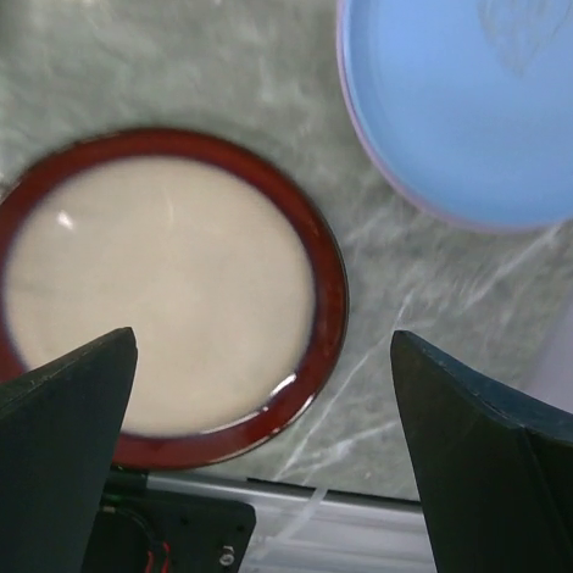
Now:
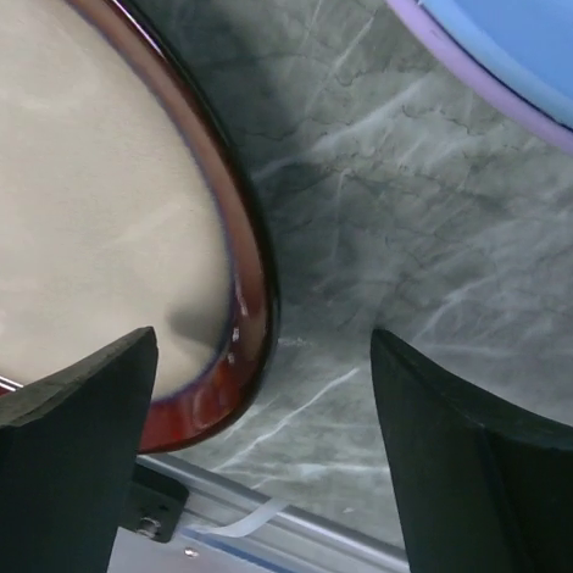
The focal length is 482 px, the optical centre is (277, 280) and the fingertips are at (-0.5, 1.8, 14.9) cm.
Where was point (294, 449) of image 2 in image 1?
[333, 431]
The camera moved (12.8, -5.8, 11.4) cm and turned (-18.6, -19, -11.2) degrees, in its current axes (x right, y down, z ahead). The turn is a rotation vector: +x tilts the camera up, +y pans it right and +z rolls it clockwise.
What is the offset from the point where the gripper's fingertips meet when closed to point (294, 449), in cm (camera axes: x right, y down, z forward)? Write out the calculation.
Same point in image 1: (333, 431)
Lens distortion: small
Corrected for the turn = (333, 431) rotated by (18.6, 19, 11.2) degrees = (483, 300)
Parallax in x = 483 - 294 = 189 px
Pixels from centre = 483 - 277 = 206 px
Depth = (focal length · move right - pixels from centre · move ahead) / parallax = (482 · 12.8 - 206 · 11.4) / 189 = (6169.6 - 2348.4) / 189 = 3821.2 / 189 = 20.2 cm
Right of the camera = (x - centre x) · depth / focal length = (294 - 277) · 20.2 / 482 = 0.7 cm
Down from the camera = (y - centre y) · depth / focal length = (449 - 280) · 20.2 / 482 = 7.1 cm
Offset = (right, down, depth) - fingertips = (0.7, 7.1, 20.2) - (-0.5, 1.8, 14.9) = (1.2, 5.3, 5.3) cm
Would closing now pinch that exact spot? no
